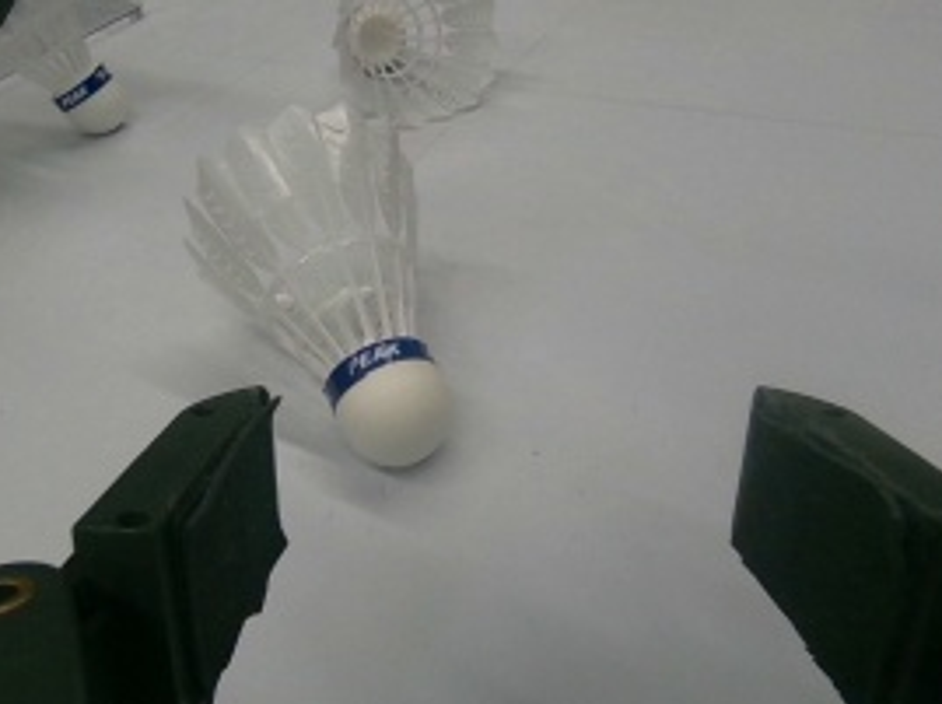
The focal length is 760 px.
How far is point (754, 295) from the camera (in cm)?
20.3
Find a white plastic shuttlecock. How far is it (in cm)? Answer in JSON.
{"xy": [302, 208], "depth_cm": 17.2}
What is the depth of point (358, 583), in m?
0.155
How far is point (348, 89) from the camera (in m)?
0.323
